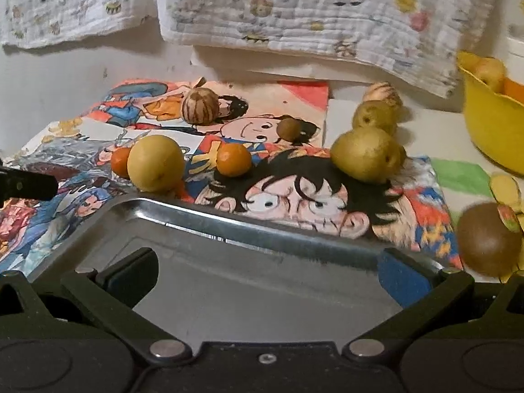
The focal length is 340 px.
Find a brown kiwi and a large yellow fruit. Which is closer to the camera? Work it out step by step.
Brown kiwi: pixel (489, 238), depth ≈ 20.5 cm
Large yellow fruit: pixel (155, 163), depth ≈ 29.5 cm
Comparison: 20.5 < 29.5
Closer: brown kiwi
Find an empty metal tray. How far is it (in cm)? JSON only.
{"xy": [264, 231], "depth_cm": 25.9}
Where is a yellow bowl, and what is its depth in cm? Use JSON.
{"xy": [523, 137], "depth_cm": 28.0}
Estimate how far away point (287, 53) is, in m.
0.458
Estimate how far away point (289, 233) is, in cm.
25.3
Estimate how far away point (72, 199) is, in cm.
30.2
